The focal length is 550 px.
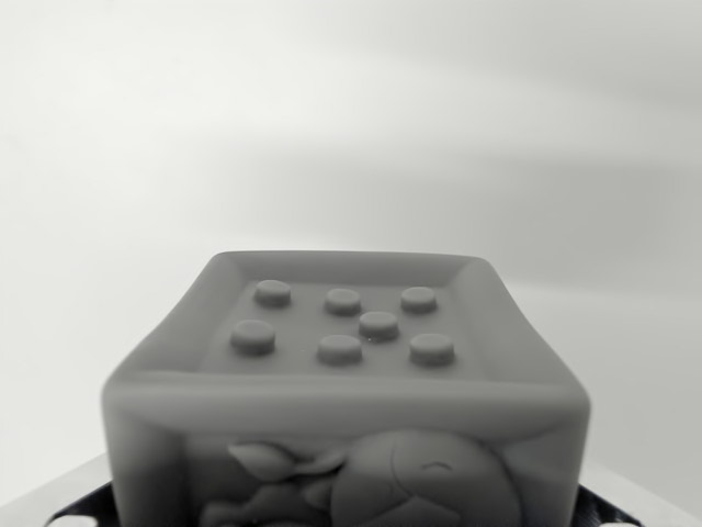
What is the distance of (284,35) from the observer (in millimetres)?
219

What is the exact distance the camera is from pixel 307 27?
0.719 feet

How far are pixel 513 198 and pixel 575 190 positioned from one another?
0.027m

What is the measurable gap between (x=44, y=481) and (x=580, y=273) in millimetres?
277

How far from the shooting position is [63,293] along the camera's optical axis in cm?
24.3

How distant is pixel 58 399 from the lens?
25.7 cm

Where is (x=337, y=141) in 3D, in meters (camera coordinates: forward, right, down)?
(0.232, -0.009, -0.059)

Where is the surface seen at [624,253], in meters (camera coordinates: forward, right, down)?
(0.247, 0.122, -0.012)

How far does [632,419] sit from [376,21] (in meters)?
0.223

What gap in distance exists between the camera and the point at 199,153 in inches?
8.99

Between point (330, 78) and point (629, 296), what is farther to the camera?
point (629, 296)

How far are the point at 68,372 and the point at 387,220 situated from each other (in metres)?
0.164

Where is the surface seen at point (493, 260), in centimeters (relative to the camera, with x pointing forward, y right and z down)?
(24.8, 6.2, -0.8)

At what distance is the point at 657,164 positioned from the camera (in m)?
0.236

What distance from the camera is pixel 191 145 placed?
0.746 ft

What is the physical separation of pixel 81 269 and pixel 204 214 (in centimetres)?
6.0

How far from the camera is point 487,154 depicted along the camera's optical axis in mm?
236

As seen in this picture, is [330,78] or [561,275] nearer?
[330,78]

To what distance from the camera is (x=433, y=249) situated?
24.7 cm

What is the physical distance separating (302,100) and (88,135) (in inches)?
3.53

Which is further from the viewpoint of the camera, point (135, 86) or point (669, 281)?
point (669, 281)
